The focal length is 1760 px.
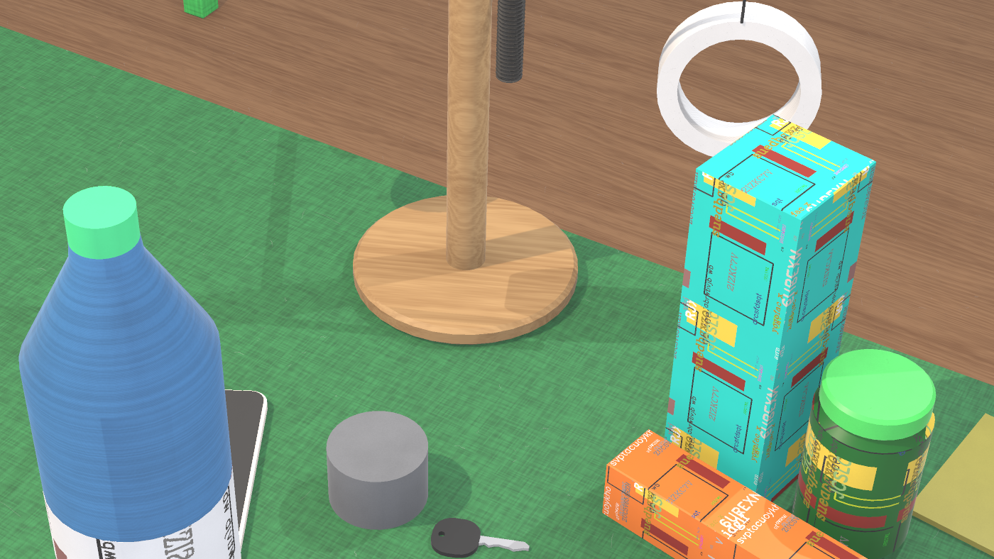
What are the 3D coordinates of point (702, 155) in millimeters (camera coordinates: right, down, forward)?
(289, -175, 2469)

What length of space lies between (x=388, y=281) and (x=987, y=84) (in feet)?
5.566

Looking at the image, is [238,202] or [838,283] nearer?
[838,283]

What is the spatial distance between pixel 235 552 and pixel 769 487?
333 millimetres

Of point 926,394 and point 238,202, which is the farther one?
point 238,202

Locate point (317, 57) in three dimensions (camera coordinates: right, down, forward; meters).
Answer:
(-0.271, -0.335, 2.645)

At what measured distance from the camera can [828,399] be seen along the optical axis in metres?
0.951

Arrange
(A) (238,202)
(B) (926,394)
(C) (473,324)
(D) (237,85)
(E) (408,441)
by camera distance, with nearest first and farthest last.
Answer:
(B) (926,394)
(E) (408,441)
(C) (473,324)
(A) (238,202)
(D) (237,85)

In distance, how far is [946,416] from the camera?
1.102 meters

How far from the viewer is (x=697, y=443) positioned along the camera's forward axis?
40.36 inches

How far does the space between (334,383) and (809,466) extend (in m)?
0.308

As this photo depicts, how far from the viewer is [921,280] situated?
88.98 inches

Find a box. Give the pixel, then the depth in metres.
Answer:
(764, 298), 0.932 metres

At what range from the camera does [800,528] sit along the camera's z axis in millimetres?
968

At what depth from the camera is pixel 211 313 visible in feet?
3.814

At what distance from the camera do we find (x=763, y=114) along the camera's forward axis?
2.553 m

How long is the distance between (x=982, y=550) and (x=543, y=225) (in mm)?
379

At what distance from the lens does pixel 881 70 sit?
265.6 cm
